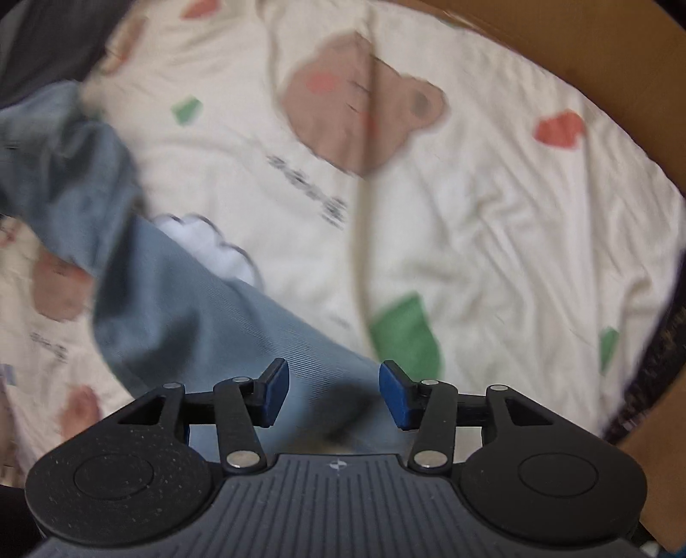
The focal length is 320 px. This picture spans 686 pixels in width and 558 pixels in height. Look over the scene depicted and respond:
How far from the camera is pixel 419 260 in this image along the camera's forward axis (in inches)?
10.32

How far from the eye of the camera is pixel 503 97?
0.927 ft

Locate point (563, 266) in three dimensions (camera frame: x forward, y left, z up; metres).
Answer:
(0.245, -0.199, 0.020)

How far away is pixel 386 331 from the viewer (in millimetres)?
255

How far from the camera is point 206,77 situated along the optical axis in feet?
1.130

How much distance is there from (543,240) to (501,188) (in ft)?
0.207

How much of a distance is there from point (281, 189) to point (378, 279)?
0.128 metres

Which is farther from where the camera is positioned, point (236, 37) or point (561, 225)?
point (236, 37)

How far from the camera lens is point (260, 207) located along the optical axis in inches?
11.48

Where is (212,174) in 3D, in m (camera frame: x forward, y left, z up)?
(0.308, 0.146, 0.123)

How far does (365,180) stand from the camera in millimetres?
283

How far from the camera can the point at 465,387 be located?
0.237 m

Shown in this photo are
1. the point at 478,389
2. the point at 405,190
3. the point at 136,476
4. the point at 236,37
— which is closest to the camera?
the point at 136,476

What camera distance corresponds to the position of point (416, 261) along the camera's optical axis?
0.262m

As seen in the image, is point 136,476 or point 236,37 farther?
point 236,37

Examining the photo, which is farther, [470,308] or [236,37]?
[236,37]

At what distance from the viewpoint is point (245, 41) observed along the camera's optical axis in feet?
1.140

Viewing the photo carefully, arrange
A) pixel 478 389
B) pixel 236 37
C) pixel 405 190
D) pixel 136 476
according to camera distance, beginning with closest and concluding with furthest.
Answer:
pixel 136 476
pixel 478 389
pixel 405 190
pixel 236 37

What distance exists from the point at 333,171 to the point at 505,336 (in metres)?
0.215

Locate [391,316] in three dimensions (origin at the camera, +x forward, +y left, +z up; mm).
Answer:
(257, -36, -22)

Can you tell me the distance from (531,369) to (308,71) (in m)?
0.399

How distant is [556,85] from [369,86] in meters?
0.245

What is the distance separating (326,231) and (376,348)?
10.9cm
